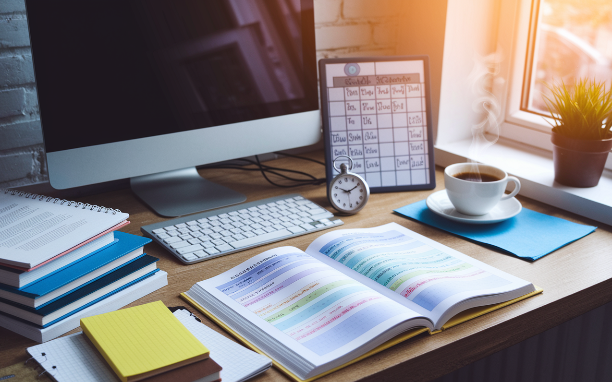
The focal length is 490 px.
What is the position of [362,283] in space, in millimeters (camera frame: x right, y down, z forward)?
(88, 145, 756)

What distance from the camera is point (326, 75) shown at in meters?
1.17

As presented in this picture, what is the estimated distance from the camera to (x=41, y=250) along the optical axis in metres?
0.66

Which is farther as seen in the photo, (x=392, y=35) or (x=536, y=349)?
(x=392, y=35)

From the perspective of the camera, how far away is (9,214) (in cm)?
79

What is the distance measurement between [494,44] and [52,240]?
4.34 ft

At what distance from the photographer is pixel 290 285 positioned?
2.40ft

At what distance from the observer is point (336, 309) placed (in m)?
0.66

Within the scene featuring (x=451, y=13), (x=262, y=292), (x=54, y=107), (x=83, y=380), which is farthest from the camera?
(x=451, y=13)

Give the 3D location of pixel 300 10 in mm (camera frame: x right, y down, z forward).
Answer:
(-12, -421, 1130)

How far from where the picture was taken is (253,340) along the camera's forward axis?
2.08 feet

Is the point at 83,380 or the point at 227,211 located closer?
the point at 83,380

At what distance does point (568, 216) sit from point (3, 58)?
1.26 meters

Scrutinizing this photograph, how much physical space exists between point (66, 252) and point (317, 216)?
0.50m

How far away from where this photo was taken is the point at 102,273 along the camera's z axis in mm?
708

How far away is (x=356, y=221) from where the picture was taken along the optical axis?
102 cm

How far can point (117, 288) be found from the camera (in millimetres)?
714

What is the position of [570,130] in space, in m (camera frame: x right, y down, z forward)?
(0.59, -0.14, 1.08)

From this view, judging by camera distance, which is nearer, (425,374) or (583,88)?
(425,374)

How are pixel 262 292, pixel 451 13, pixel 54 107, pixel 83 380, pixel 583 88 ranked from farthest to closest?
pixel 451 13, pixel 583 88, pixel 54 107, pixel 262 292, pixel 83 380

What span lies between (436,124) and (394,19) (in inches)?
15.4

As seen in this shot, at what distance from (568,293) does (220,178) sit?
854 millimetres

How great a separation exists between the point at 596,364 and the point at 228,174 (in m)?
1.02
